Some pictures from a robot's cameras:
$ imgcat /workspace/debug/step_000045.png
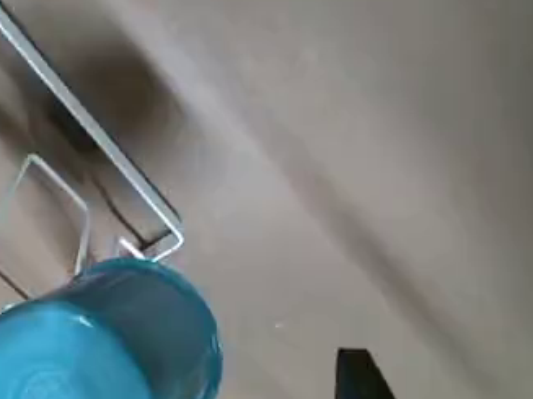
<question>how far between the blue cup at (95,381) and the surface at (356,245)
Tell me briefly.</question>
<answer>Estimated: 0.209m.</answer>
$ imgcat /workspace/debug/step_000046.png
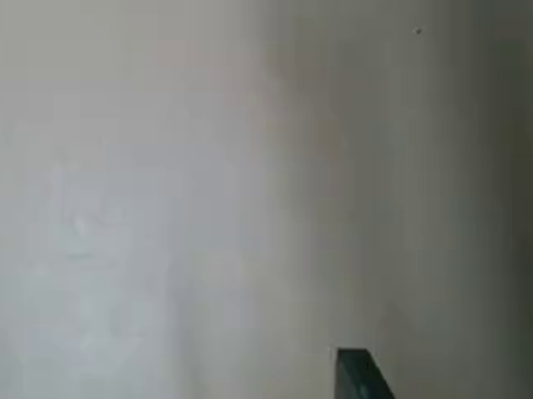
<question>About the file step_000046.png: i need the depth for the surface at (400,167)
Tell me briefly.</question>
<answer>0.583m or so.</answer>
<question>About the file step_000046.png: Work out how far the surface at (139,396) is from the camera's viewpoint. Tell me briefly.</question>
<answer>0.595m.</answer>
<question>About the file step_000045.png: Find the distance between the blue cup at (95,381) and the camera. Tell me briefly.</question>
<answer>Somewhere near 0.185m.</answer>
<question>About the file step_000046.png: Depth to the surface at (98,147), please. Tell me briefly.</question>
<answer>It's about 0.554m away.</answer>
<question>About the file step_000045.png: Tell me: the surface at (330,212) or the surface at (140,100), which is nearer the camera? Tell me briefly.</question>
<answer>The surface at (140,100) is the nearer one.</answer>
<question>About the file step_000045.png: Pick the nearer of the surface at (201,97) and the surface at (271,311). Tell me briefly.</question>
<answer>the surface at (201,97)</answer>
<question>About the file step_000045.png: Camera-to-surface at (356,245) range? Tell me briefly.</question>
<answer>Maybe 0.367m.</answer>
